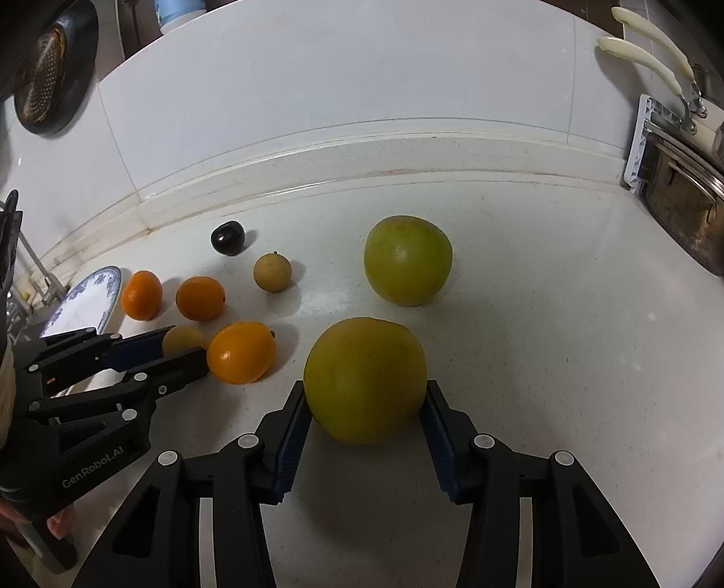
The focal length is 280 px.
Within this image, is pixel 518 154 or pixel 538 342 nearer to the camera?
pixel 538 342

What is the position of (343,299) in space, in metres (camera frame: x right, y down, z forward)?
(-0.011, 0.003, 0.174)

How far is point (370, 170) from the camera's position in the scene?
293mm

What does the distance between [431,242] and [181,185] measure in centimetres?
32.3

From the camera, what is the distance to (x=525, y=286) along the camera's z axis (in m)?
0.165

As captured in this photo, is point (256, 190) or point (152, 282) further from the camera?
point (256, 190)

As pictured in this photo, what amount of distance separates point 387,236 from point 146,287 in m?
0.182

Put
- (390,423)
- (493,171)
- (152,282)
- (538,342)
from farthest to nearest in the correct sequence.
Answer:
1. (493,171)
2. (152,282)
3. (538,342)
4. (390,423)

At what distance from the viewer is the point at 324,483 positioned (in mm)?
101

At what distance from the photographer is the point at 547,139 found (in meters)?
0.264

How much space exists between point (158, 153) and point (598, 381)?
46.7cm

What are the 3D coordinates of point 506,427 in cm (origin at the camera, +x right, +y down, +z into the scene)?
(6.6, 6.0, 10.7)

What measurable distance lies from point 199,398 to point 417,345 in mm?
124

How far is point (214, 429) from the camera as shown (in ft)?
0.398

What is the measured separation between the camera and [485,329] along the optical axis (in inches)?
5.76

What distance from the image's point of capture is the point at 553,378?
119 millimetres

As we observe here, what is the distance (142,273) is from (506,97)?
1.319 ft

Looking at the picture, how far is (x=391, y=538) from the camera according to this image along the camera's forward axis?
3.19 inches

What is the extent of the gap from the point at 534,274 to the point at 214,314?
0.219 metres

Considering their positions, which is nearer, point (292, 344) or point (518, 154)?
point (292, 344)

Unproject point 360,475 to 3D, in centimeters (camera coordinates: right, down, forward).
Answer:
(-0.1, 7.6, 10.2)

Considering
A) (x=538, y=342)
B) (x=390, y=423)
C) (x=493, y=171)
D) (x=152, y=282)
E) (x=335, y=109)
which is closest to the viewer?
(x=390, y=423)

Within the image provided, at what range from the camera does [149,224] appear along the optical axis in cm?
30.8
